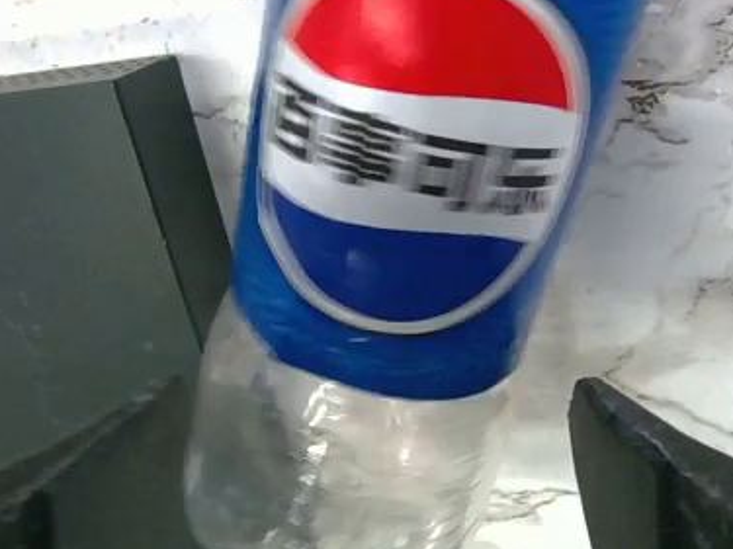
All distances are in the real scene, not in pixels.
distance the spot at pixel <112, 124> to the spot at pixel <323, 63>: 71mm
pixel of the round-logo Pepsi bottle: <413, 174>
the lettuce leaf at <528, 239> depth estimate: Not in the image
